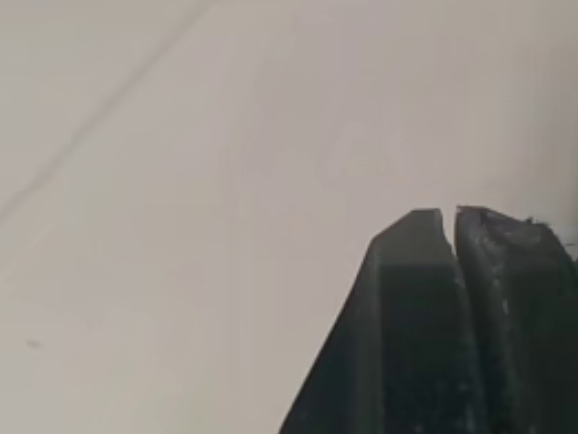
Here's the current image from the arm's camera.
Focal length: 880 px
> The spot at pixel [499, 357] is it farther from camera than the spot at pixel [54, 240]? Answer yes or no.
No
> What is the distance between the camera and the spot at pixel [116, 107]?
0.404 meters
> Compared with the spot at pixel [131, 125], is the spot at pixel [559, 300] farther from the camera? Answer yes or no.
No
